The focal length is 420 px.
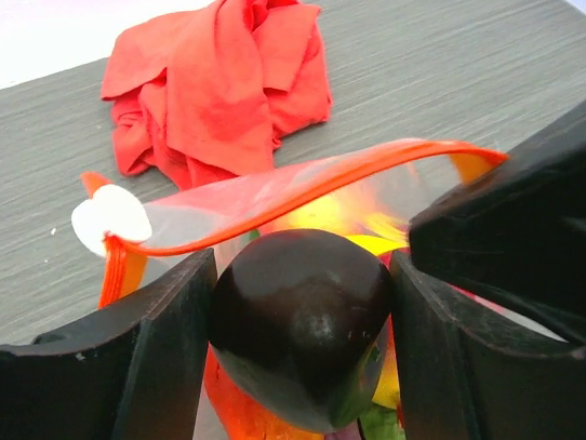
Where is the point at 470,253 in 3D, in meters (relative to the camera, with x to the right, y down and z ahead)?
(0.034, 0.006, 0.080)

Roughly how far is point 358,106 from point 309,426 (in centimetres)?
35.9

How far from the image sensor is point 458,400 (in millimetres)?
79

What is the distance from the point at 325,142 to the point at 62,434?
0.37m

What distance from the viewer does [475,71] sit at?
45.1 cm

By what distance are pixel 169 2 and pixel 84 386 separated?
0.53 meters

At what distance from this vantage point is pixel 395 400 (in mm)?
190

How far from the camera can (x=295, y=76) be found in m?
0.37

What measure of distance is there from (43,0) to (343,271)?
48.5 centimetres

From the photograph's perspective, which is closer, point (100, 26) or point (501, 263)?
point (501, 263)

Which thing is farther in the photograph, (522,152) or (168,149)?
(168,149)

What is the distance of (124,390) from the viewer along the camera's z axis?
7.6 cm

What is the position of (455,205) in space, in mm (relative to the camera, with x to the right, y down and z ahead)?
(31, -3, 79)

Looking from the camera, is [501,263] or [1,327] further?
[1,327]

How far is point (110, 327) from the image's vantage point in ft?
0.27

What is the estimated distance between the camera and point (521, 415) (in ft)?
0.19

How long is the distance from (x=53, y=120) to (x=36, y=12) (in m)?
0.12

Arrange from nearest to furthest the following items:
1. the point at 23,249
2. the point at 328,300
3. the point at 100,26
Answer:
the point at 328,300
the point at 23,249
the point at 100,26

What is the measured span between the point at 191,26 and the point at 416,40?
0.895ft

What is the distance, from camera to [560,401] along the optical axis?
51 mm

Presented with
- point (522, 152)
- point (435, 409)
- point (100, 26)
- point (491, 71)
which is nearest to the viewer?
point (522, 152)

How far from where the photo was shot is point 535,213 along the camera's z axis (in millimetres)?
66

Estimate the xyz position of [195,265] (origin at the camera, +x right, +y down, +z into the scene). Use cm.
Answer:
(-3.0, 1.4, 13.0)
